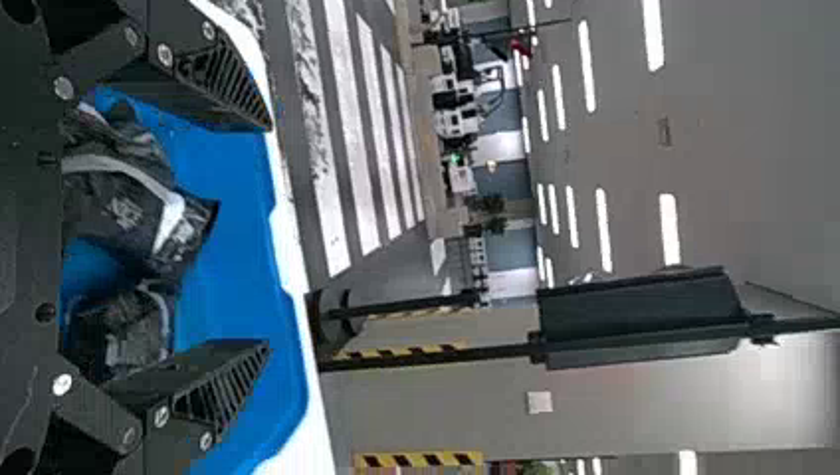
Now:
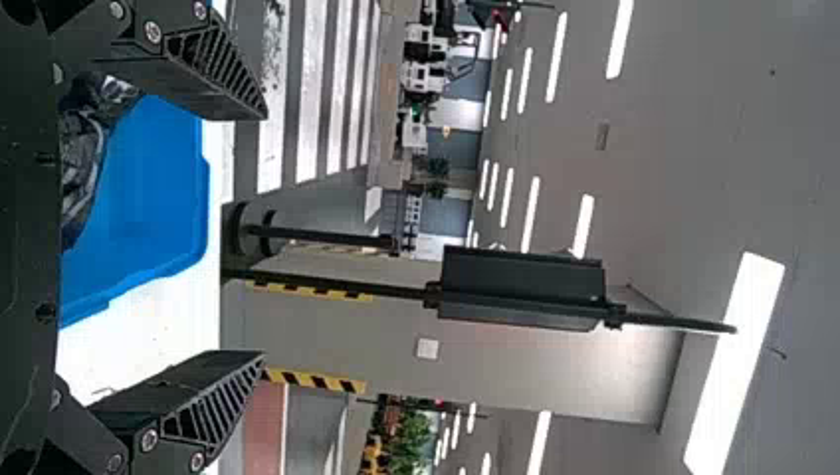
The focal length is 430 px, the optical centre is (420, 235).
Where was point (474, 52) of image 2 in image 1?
[500, 85]
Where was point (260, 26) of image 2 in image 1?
[301, 118]
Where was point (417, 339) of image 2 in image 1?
[525, 394]
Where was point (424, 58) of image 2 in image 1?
[454, 104]
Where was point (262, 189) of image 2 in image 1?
[334, 271]
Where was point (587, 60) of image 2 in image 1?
[622, 58]
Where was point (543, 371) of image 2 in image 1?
[679, 403]
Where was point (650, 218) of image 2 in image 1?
[751, 203]
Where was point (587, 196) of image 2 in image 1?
[665, 196]
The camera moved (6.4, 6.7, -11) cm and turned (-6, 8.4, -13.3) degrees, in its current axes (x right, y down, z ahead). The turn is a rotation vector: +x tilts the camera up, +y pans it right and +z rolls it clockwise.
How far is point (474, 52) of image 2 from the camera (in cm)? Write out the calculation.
Match in image 1: (500, 85)
Lens distortion: small
Without the rotation = (500, 85) rotated by (6, -8.4, 13.3) degrees = (476, 53)
Shift in x = 476 - 474 = 2 px, too small to triangulate
Estimated depth: about 1073.5 cm
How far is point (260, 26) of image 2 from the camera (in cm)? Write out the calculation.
Match in image 1: (301, 118)
Lens distortion: small
Without the rotation = (301, 118) rotated by (6, -8.4, 13.3) degrees = (263, 27)
Shift in x = 263 - 260 = 3 px, too small to triangulate
Estimated depth: about 243.3 cm
